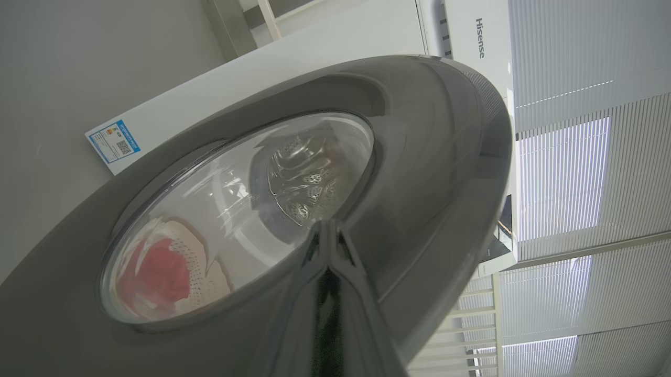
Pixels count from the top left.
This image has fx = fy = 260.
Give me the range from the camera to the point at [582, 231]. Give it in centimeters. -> It's about 144 cm away.
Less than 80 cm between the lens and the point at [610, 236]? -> No.
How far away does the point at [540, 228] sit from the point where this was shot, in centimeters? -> Estimated at 149 cm.
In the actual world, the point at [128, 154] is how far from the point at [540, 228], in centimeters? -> Around 195 cm.
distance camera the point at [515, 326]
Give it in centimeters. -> Depth: 188 cm.
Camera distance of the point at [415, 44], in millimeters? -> It's roughly 351 mm from the lens.
